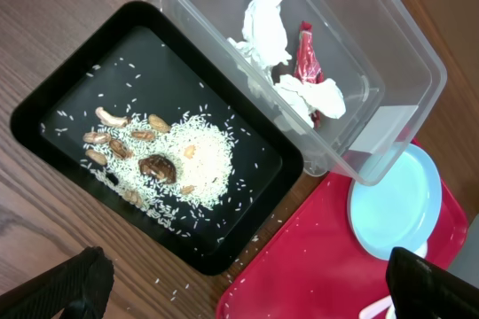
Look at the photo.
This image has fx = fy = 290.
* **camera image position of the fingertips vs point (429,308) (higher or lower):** higher
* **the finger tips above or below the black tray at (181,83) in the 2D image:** below
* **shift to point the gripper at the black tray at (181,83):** 3 inches left, 0 inches up
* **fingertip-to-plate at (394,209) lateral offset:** 9 inches right
